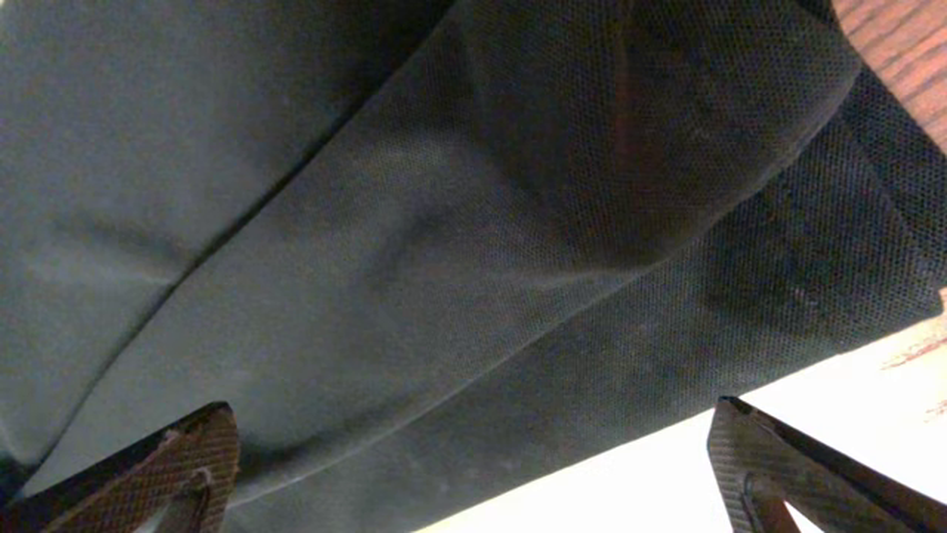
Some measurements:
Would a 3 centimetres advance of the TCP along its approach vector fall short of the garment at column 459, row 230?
Yes
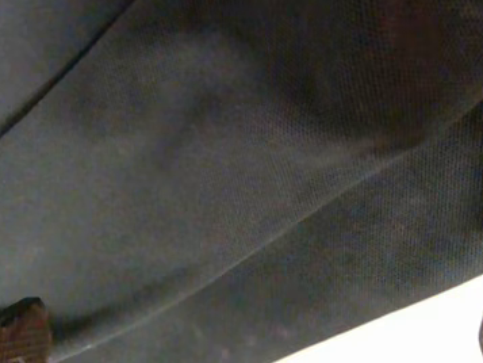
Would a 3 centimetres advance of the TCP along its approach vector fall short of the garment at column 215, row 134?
Yes
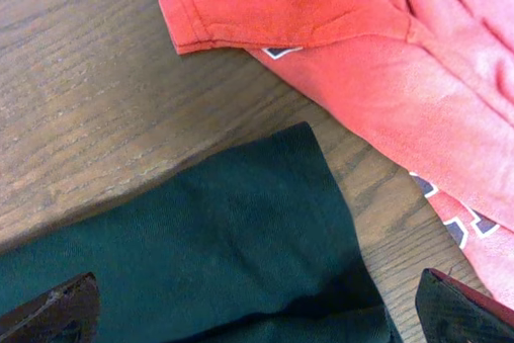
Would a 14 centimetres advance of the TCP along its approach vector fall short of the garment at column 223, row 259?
No
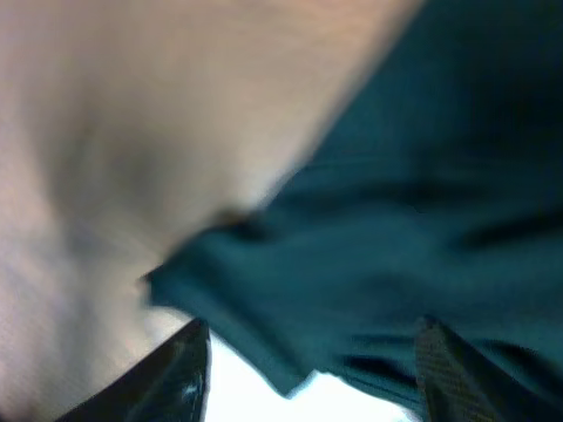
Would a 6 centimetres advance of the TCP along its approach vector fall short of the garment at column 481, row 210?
Yes
